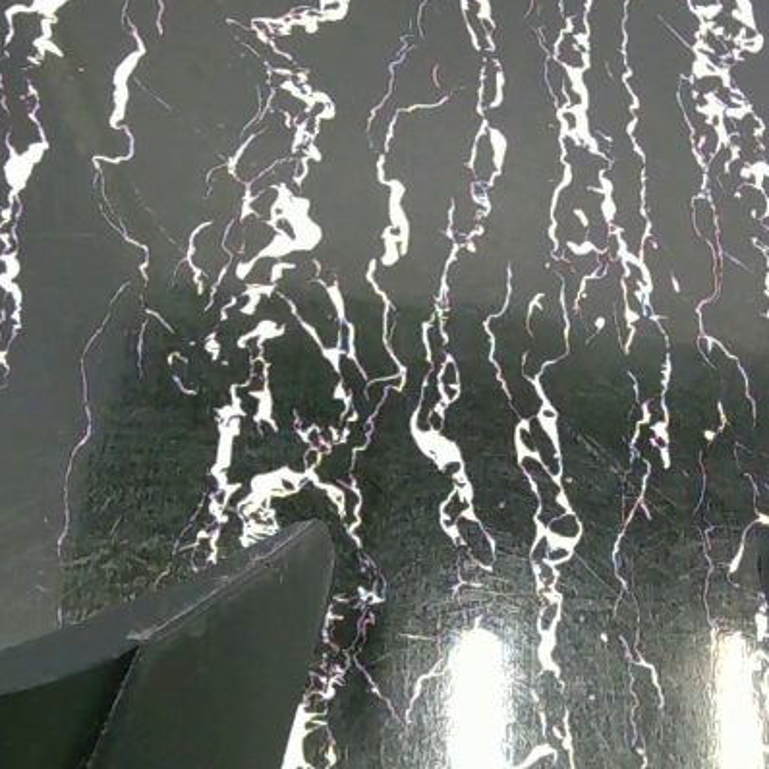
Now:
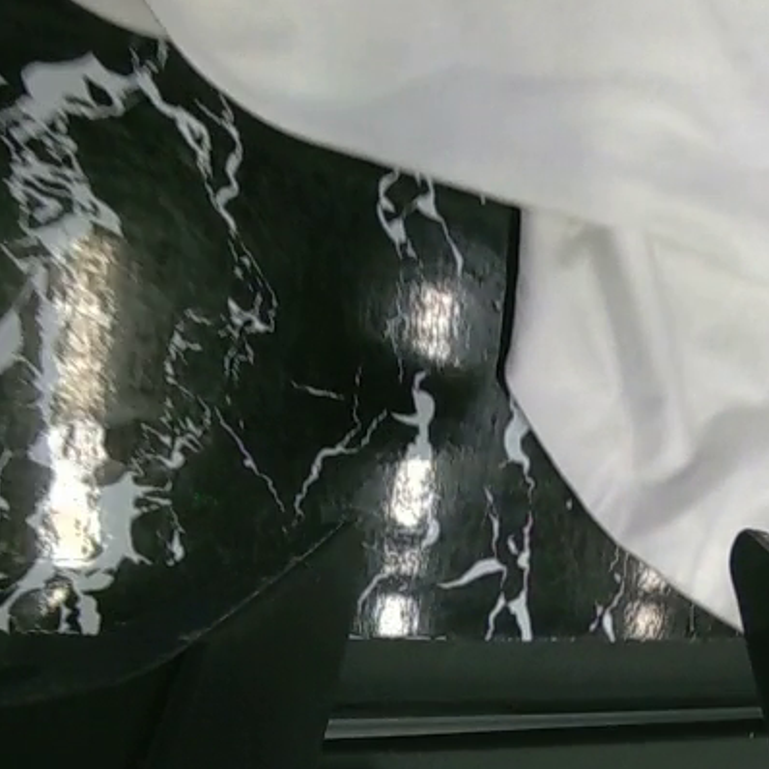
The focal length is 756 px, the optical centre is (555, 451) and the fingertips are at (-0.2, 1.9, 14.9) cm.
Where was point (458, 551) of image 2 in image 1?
[519, 741]
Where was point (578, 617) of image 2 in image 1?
out of view
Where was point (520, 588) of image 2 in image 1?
[569, 766]
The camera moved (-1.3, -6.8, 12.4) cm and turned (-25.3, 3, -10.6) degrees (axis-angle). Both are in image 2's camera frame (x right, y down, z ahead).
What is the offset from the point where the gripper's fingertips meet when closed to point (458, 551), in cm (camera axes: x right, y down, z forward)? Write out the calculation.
In image 1: (519, 741)
Lens distortion: small
Corrected for the turn = (519, 741) rotated by (25.3, -3, 10.6) degrees = (463, 382)
Disparity in y = 382 - 551 = -169 px
Pixels from centre = 382 - 451 = -69 px
Depth = (focal length * move down - pixels from centre * move ahead) / disparity = (756 * (-6.8) - (-69) * 12.4) / (-169) = (-5140.8 - (-855.6)) / (-169) = -4285.2 / (-169) = 25.4 cm
Right of the camera = (x - centre x) * depth / focal length = (458 - 555) * 25.4 / 756 = -3.3 cm
Down from the camera = (y - centre y) * depth / focal length = (551 - 451) * 25.4 / 756 = 3.4 cm
Offset = (right, down, depth) - fingertips = (-3.3, 3.4, 25.4) - (-0.2, 1.9, 14.9) = (-3.1, 1.5, 10.5) cm
Is that point where the fingertips would close? no
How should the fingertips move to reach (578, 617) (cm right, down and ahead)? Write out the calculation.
In image 1: out of view, so can't triangulate
Depth by eye: about 27.9 cm
Right of the camera = (x - centre x) * depth / focal length = (578 - 555) * 27.9 / 756 = 0.8 cm
Down from the camera = (y - centre y) * depth / focal length = (617 - 451) * 27.9 / 756 = 6.1 cm
Offset = (right, down, depth) - fingertips = (0.8, 6.1, 27.9) - (-0.2, 1.9, 14.9) = (1.0, 4.2, 13.0) cm
Is that point where the fingertips would close? no
